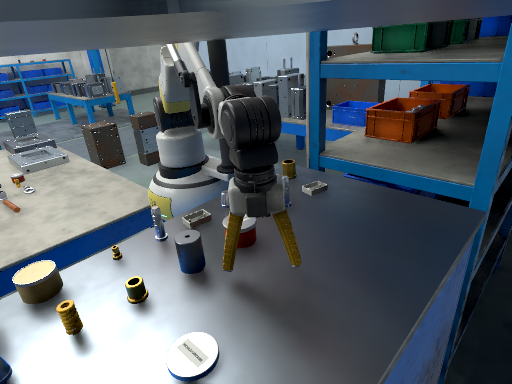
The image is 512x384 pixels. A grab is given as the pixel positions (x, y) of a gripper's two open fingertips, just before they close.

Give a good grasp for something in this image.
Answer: [[54, 328], [86, 312]]

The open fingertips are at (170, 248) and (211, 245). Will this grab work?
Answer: Yes

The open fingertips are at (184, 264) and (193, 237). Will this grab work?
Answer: Yes

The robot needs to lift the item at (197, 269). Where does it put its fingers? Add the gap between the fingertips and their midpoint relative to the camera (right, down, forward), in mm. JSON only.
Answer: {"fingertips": [[171, 254], [208, 246]], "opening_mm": 71, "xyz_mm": [-127, 112, 627]}

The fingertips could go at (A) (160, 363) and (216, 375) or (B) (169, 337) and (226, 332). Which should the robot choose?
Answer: A

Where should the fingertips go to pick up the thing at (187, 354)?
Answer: [[160, 368], [224, 346]]

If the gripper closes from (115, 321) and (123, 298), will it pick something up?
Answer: No

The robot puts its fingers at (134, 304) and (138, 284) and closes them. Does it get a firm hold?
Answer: Yes

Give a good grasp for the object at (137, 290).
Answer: [[141, 304], [148, 283]]

